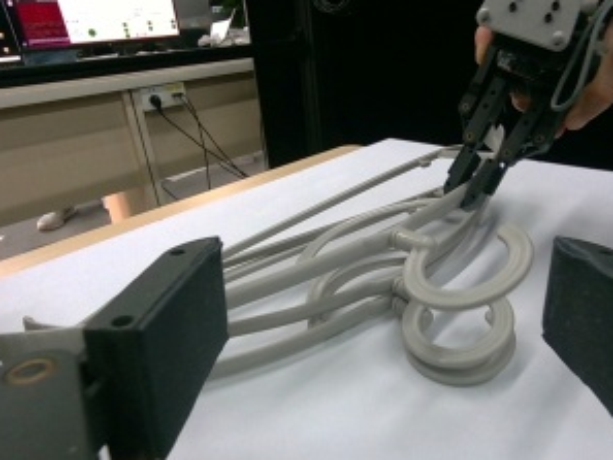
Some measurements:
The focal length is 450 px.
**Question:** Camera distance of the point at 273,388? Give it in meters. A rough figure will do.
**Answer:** 0.26

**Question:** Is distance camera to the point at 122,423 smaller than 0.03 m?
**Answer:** No.

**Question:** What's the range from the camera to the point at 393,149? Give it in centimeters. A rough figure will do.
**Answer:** 65

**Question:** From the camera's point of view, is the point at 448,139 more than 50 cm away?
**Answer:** Yes.

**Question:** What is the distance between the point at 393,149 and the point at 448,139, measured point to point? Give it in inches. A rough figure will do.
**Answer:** 24

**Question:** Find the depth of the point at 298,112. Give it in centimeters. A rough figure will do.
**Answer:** 154

